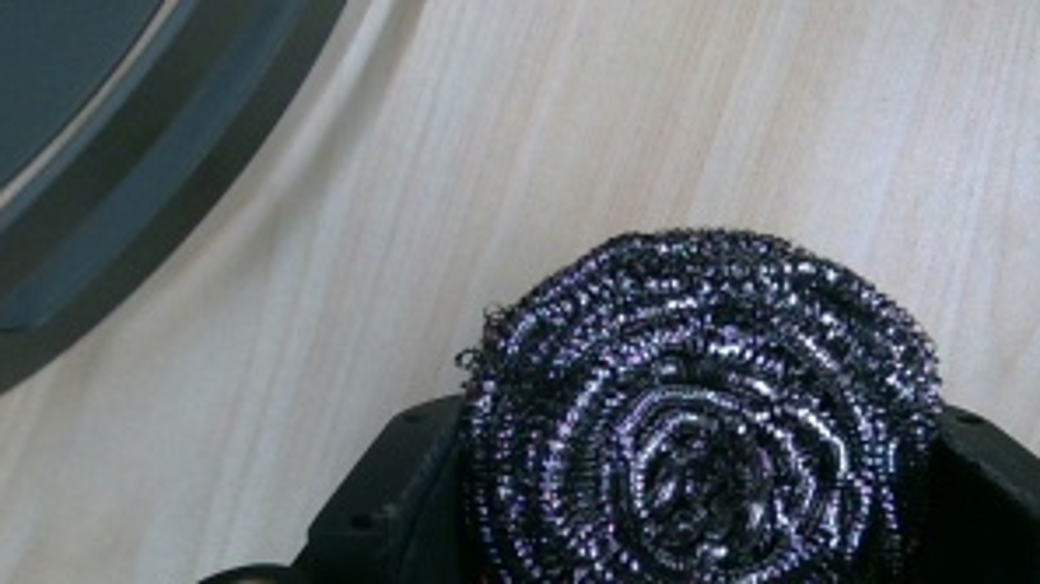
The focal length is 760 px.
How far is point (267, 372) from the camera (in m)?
0.16
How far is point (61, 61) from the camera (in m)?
0.16
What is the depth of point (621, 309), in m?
0.08
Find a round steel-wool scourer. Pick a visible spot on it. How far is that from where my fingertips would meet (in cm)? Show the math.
Where the fingertips would meet: at (681, 453), depth ≈ 11.4 cm
Round steel-wool scourer: at (705, 396), depth ≈ 8.3 cm
Forward = object depth − fingertip depth = 8.3 − 11.4 = -3.1 cm
Right of the fingertips ≈ 0.0 cm
Down from the fingertips ≈ -0.8 cm
Total distance = √(forward² + right² + down²) = √((-3.1)² + 0.0² + (-0.8)²) = 3.2 cm
